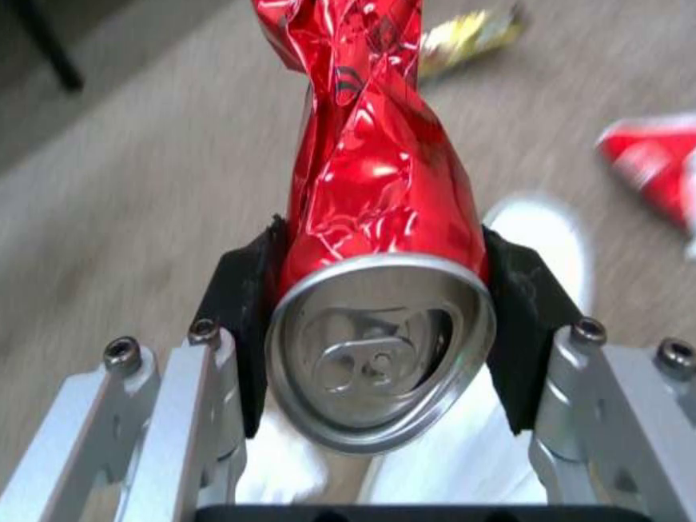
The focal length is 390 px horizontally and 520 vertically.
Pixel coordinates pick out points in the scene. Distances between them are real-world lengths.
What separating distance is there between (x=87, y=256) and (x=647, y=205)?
502 mm

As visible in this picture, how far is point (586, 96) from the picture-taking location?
0.38m

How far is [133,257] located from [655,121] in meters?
0.49

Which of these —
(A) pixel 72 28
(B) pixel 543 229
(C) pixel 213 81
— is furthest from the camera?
(A) pixel 72 28

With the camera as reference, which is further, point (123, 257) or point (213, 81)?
point (213, 81)

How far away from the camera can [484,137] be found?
0.37m

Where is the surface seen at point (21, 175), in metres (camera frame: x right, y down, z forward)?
(-0.391, -0.077, 0.448)

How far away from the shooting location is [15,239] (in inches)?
15.78

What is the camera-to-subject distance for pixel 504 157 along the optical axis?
359mm

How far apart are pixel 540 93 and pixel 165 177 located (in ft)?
1.28

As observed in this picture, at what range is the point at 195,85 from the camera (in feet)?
1.55

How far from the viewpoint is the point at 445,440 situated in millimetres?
229

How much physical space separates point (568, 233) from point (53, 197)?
51.1cm

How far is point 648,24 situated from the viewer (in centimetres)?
40.8

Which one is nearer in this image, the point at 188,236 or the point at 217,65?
the point at 188,236

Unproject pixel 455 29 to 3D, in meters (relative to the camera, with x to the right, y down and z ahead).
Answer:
(0.113, -0.186, 0.414)

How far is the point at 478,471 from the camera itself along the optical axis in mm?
219

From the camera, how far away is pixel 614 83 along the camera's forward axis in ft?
1.25

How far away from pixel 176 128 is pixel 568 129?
0.41 m

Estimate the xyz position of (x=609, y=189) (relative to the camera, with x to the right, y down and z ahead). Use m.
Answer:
(0.217, -0.045, 0.328)

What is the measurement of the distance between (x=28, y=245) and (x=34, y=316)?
78 millimetres

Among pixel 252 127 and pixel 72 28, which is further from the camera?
pixel 72 28

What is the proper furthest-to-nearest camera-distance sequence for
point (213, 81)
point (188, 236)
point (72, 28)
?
point (72, 28) > point (213, 81) > point (188, 236)
